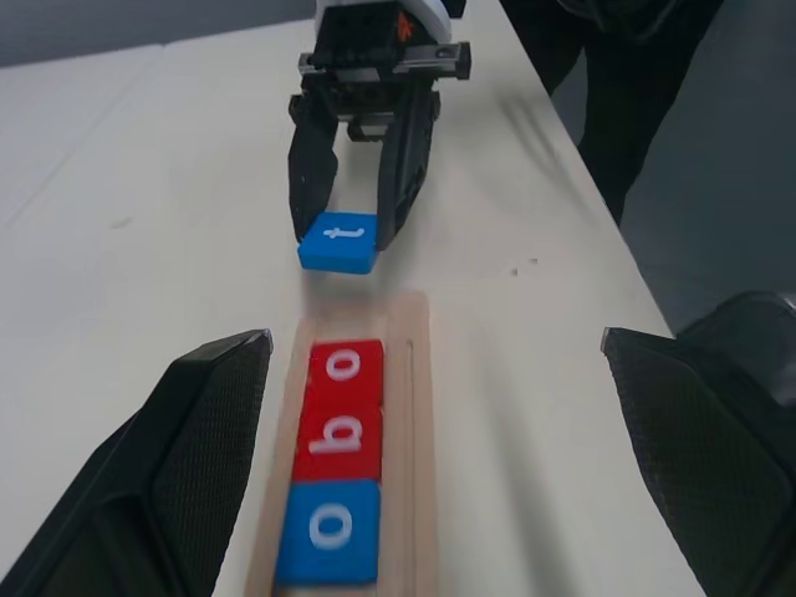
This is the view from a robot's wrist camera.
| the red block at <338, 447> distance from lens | 17.7 centimeters. |
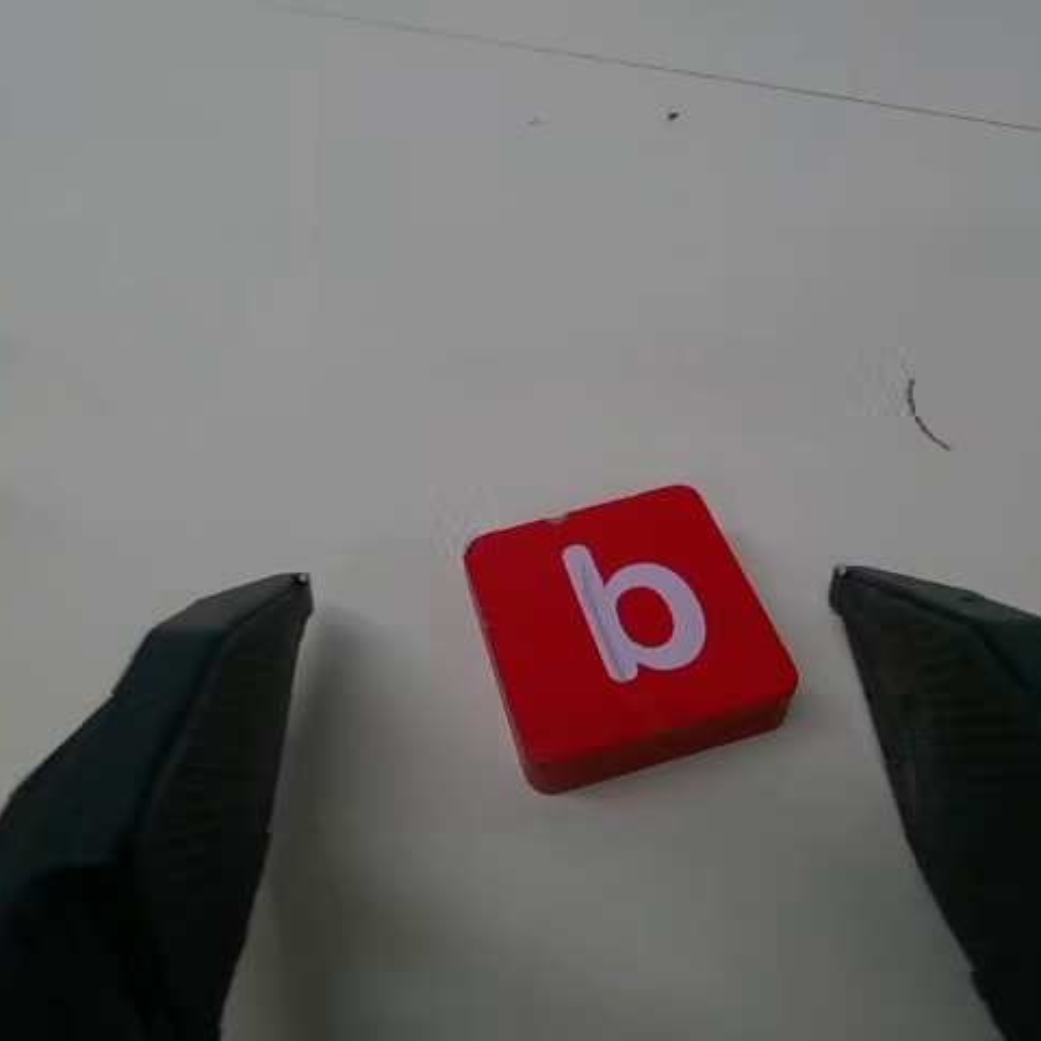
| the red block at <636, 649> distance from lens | 10.3 centimeters. |
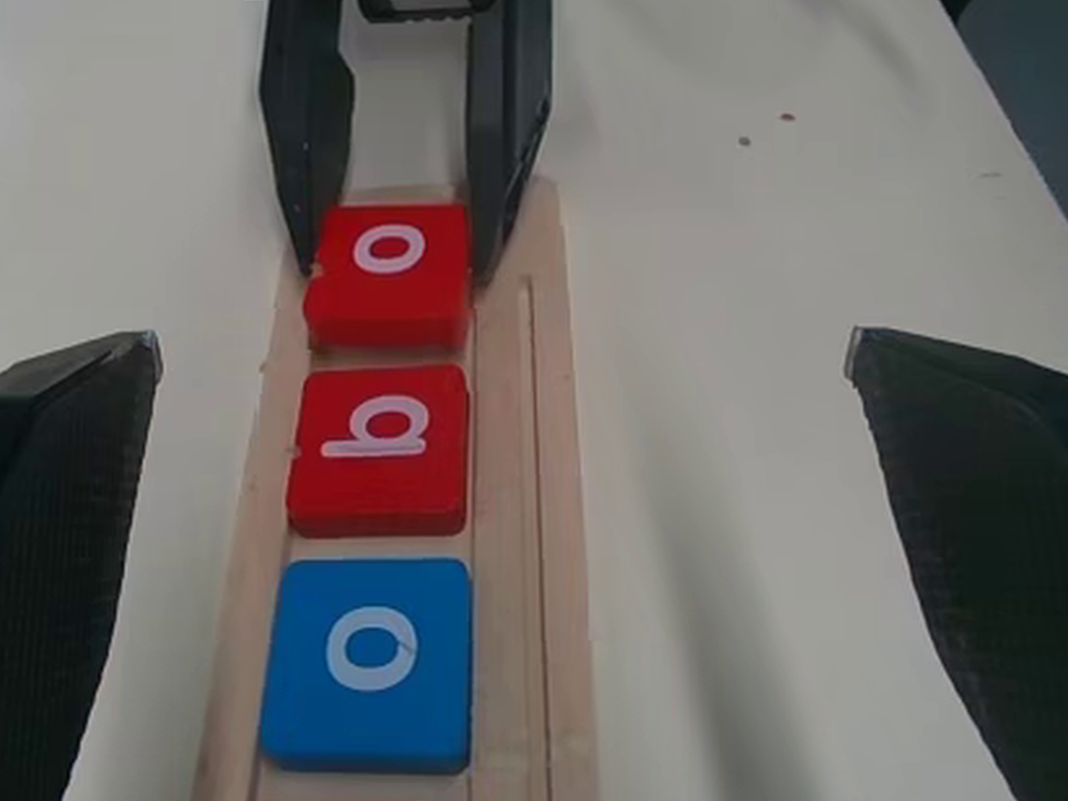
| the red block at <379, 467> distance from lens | 18.5 centimeters. |
